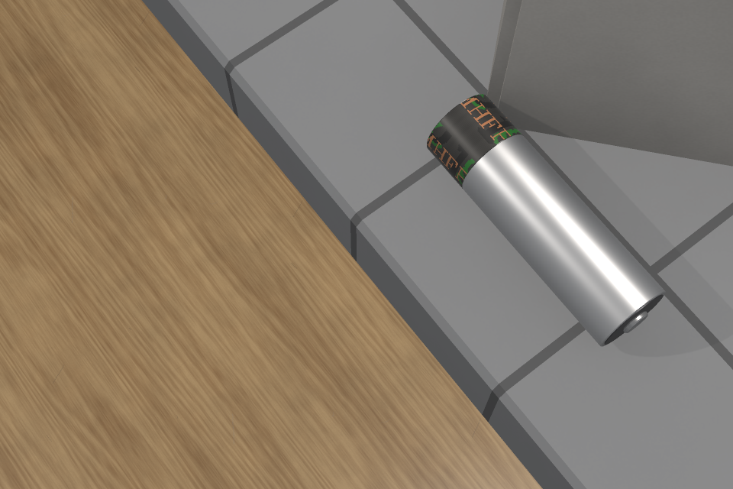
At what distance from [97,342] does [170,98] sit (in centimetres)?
26.0

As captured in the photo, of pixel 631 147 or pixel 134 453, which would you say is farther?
pixel 134 453

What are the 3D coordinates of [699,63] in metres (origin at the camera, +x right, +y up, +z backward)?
(0.079, 0.043, -0.266)

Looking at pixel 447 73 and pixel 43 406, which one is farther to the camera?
pixel 43 406

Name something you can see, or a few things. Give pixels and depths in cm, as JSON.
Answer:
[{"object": "battery", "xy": [544, 219], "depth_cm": 27.9}]

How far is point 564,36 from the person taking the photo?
267mm

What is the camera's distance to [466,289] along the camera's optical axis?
0.294 metres

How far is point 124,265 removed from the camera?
1.059 metres

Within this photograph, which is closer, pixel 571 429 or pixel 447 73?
pixel 571 429

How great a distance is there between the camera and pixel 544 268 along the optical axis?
0.281 m

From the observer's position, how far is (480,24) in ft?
1.064

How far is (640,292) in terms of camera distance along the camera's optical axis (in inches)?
10.68

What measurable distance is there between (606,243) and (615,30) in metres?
0.052

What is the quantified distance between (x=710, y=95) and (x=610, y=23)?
37 mm

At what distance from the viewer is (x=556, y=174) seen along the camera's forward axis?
287 mm

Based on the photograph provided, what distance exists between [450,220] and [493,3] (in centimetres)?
7.0

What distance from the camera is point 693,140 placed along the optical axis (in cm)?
29.9

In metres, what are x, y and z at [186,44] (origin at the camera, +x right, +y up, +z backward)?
(-0.055, 0.061, -0.344)
